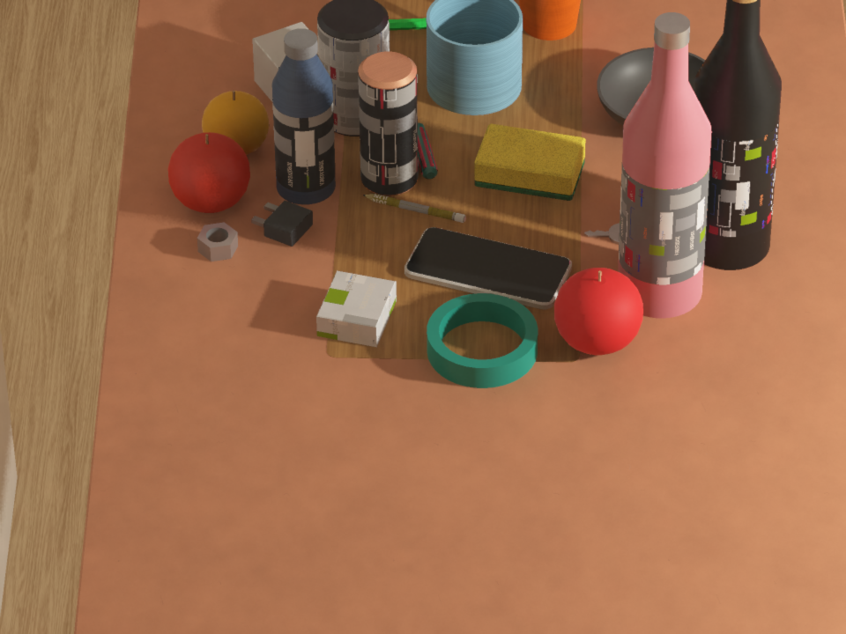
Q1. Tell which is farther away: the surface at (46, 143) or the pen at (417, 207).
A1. surface at (46, 143)

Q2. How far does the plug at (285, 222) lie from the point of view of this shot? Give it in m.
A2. 3.38

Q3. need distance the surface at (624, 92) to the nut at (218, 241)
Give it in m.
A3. 0.43

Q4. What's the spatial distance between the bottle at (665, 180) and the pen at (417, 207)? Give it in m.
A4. 0.30

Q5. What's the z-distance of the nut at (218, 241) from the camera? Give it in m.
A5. 3.39

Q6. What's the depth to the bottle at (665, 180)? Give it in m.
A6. 3.20

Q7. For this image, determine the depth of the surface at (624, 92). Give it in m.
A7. 3.53

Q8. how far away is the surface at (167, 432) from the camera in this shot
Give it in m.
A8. 3.20

